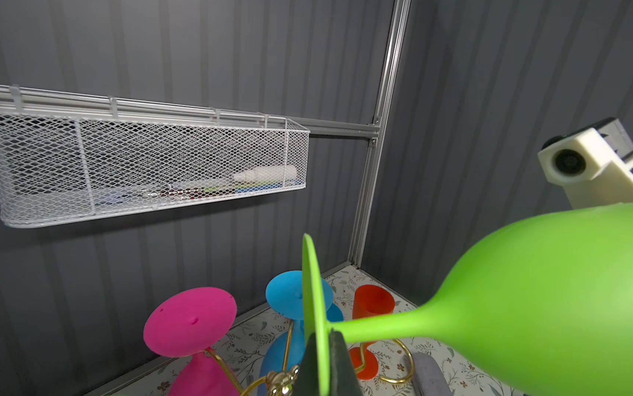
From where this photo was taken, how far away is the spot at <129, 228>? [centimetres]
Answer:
Roughly 43.5 cm
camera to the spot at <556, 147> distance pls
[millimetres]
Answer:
Roughly 192 mm
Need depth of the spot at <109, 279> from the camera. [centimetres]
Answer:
Roughly 43.5 cm
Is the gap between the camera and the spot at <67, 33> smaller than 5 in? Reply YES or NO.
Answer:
NO
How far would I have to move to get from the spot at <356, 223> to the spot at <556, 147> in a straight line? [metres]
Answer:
Roughly 0.738 m
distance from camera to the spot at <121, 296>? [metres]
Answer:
Roughly 0.457 m
